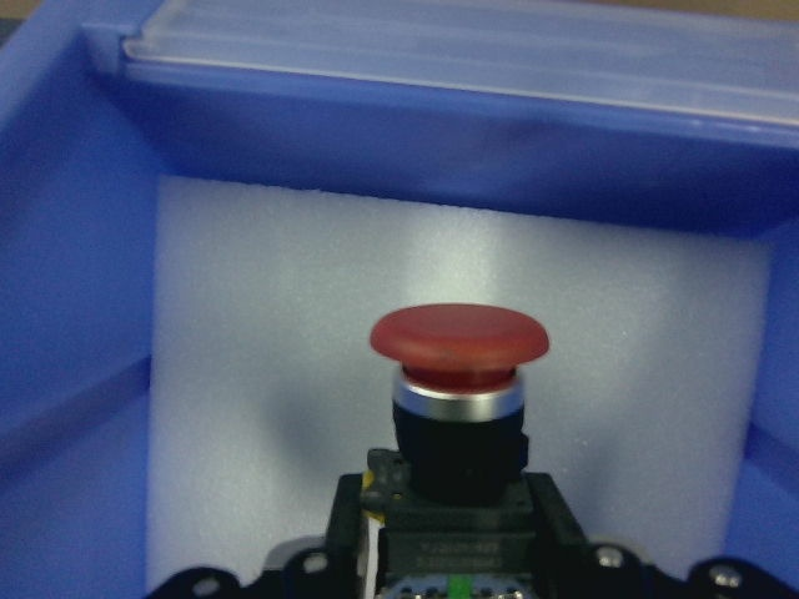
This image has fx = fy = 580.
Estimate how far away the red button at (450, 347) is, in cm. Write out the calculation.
Actual size ≈ 4.1 cm
Opposite edges: (373, 347), (548, 347)
Size in pixels = 548 − 373 = 175 px
Depth = focal length × actual size / size in pixels = 580 × 4.1 / 175 = 13.6 cm
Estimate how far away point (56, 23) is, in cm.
12.1
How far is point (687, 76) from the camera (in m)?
0.127
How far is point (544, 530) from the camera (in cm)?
13.2
